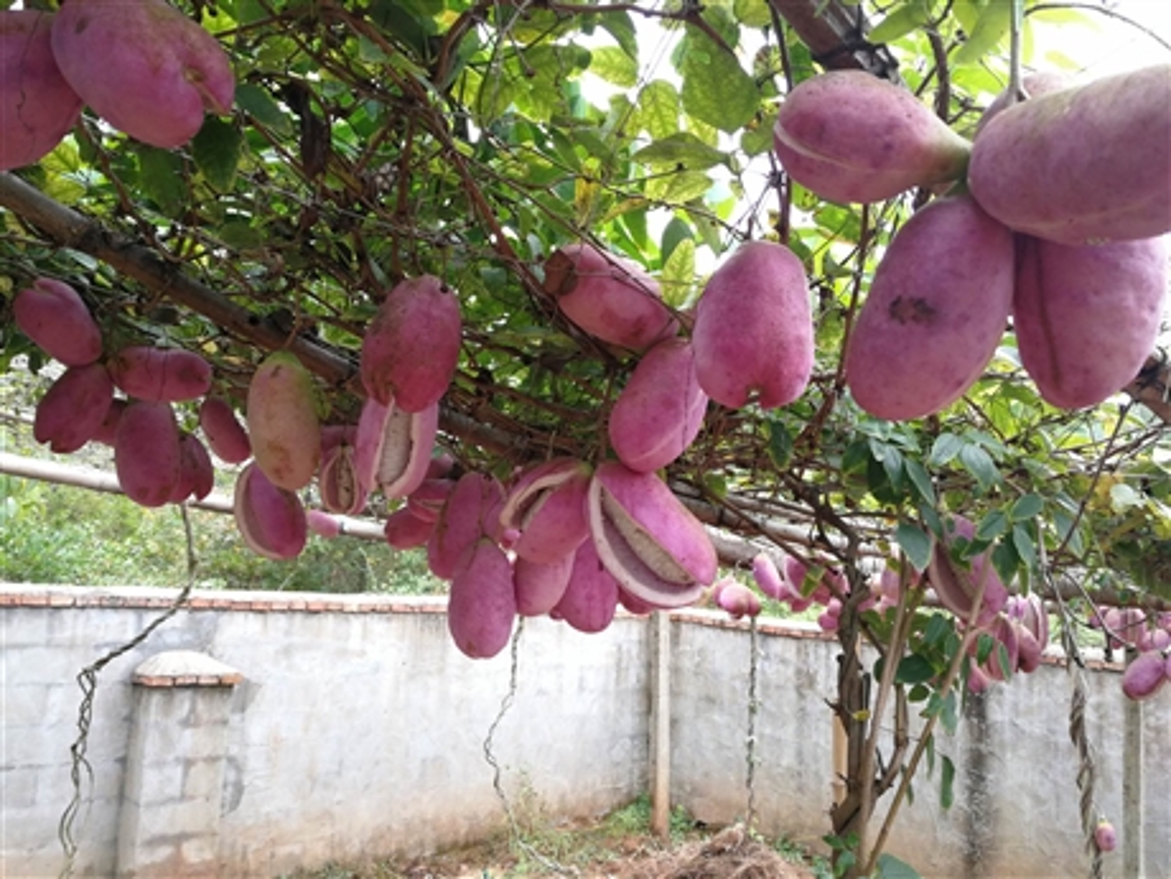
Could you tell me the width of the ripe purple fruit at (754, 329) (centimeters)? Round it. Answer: ~8 centimeters
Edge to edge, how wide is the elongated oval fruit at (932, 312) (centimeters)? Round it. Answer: ~9 centimeters
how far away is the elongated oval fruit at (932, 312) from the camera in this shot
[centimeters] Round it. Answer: ~81 centimeters
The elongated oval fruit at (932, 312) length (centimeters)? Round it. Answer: ~14 centimeters
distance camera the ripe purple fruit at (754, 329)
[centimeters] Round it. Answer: ~88 centimeters
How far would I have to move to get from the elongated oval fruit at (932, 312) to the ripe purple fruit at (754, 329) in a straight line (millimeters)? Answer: ~123 millimeters
